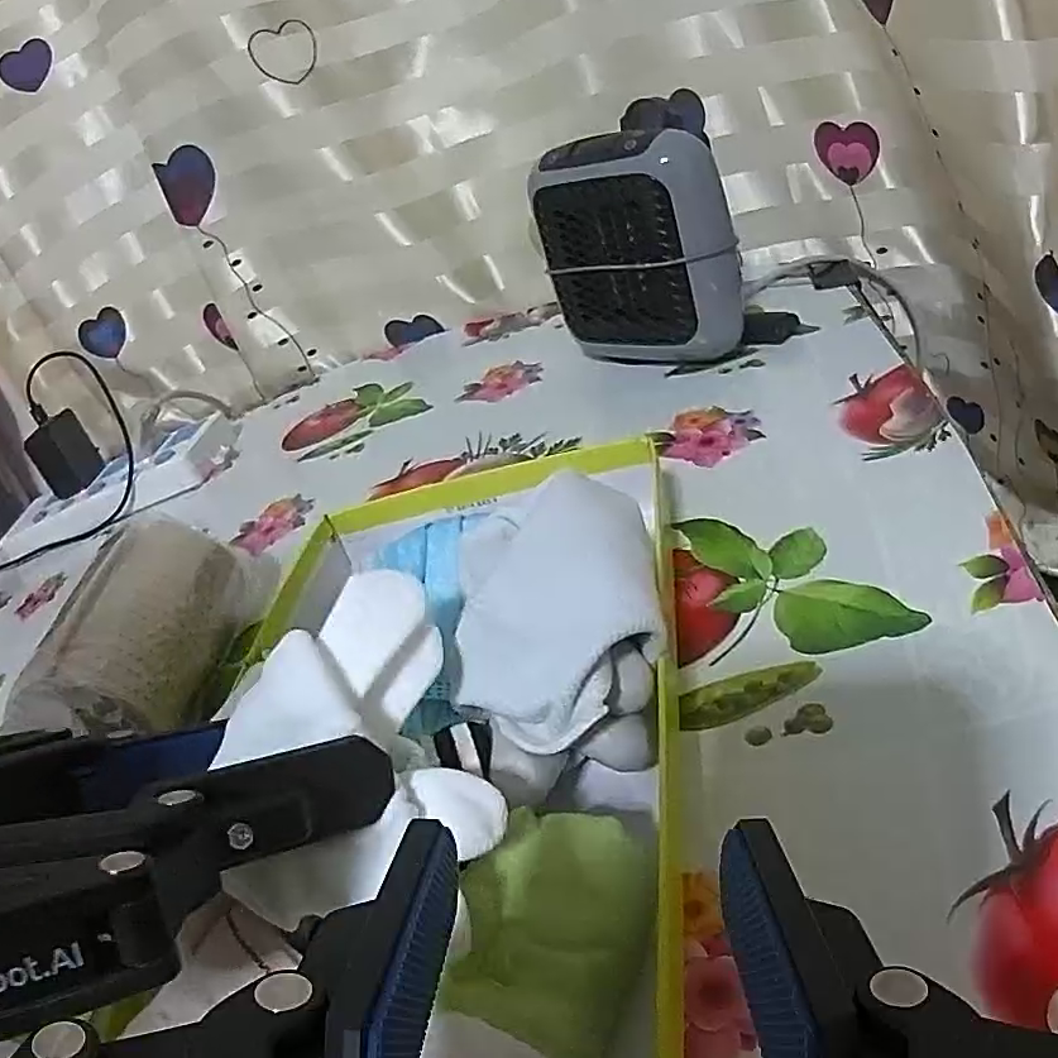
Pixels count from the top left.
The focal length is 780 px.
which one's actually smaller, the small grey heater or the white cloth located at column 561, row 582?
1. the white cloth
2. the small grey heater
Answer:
1
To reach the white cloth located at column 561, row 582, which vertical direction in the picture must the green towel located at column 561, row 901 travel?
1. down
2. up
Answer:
2
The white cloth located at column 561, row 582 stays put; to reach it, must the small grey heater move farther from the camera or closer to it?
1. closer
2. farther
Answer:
1
